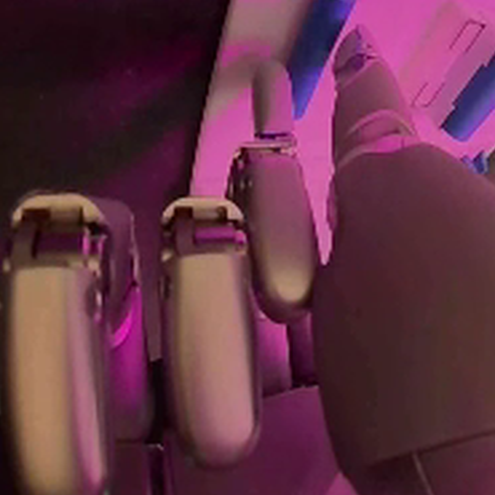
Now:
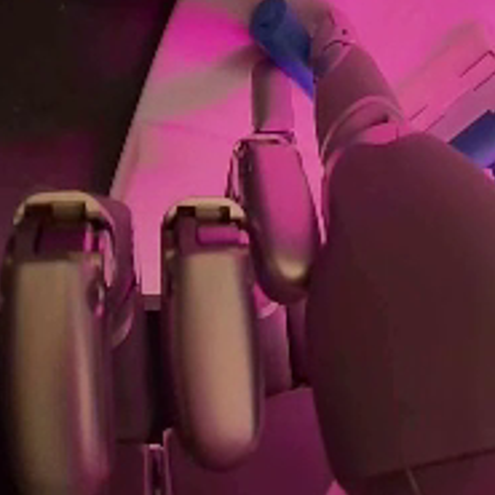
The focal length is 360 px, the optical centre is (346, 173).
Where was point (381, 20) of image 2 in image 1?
[372, 32]
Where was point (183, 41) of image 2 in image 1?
[220, 111]
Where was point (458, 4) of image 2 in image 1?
out of view
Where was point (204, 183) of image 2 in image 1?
hidden
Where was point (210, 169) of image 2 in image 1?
hidden
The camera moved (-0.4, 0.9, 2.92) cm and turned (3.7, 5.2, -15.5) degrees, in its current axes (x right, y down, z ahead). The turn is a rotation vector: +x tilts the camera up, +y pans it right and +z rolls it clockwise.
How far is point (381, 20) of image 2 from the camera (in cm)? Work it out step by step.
Match in image 1: (372, 32)
Lens distortion: too large to triangulate
Estimated depth ≈ 13.0 cm
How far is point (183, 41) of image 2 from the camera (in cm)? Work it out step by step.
Match in image 1: (220, 111)
Lens distortion: too large to triangulate
Estimated depth ≈ 11.0 cm
